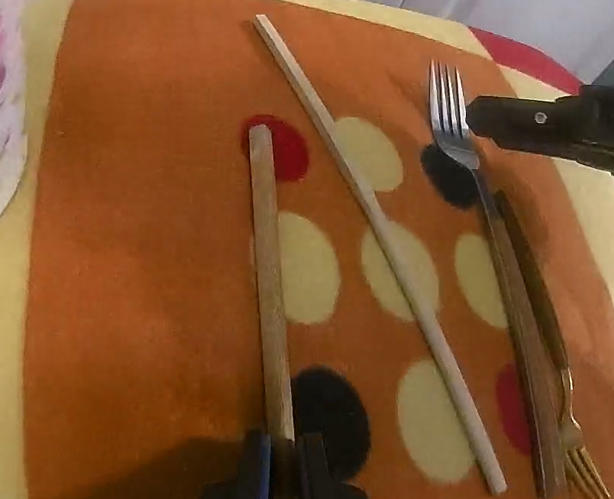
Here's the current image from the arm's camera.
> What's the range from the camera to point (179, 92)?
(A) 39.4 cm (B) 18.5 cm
(B)
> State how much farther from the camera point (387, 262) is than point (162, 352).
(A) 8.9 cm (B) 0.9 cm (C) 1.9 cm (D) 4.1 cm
(D)
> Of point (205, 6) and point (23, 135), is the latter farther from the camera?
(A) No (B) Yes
(A)
